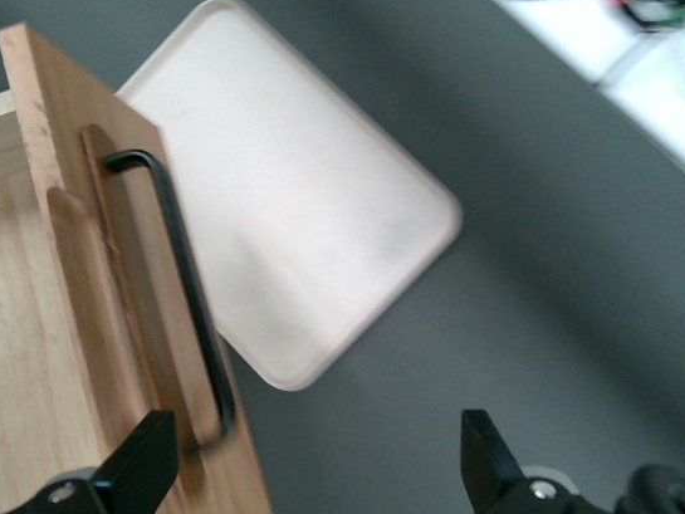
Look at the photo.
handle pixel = <195, 290>
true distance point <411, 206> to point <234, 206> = 19.7cm.
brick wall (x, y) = No brick wall visible.
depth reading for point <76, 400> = 29.1cm.
